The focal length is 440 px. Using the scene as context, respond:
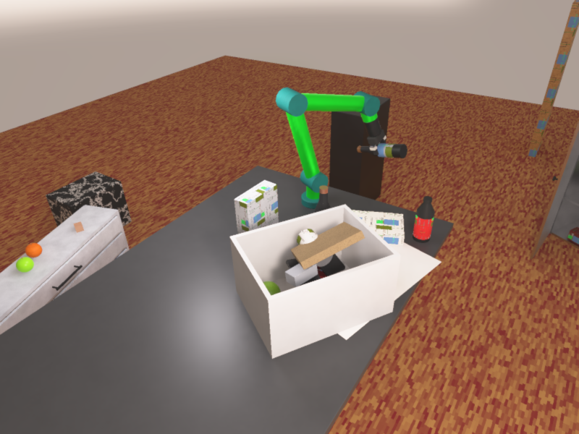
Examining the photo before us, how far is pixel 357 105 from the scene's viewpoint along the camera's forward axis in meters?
1.763

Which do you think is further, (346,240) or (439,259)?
(439,259)

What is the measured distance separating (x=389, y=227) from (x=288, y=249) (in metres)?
0.444

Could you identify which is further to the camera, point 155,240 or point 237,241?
point 155,240

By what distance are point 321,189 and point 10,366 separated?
3.480 ft

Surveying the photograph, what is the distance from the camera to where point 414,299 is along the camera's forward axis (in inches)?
97.82

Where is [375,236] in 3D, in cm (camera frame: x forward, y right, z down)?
(131.3, 25.4, 5.9)

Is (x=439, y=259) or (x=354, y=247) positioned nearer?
(x=354, y=247)

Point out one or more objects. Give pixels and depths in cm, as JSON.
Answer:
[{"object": "block", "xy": [300, 275], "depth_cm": 126.1}, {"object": "bottle", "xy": [386, 150], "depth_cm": 189.8}, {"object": "box", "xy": [257, 207], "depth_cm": 154.1}]

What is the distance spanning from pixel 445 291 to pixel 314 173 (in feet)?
4.083

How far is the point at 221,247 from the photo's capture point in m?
1.646

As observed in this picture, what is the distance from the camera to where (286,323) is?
1.174m

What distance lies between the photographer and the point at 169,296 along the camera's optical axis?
1.438m

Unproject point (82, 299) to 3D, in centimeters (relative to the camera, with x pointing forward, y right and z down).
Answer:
(143.4, -66.7, 26.8)

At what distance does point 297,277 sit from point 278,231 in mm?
188

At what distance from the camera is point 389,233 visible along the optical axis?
1.634m

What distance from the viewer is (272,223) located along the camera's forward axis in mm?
1651

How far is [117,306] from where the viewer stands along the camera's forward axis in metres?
1.405
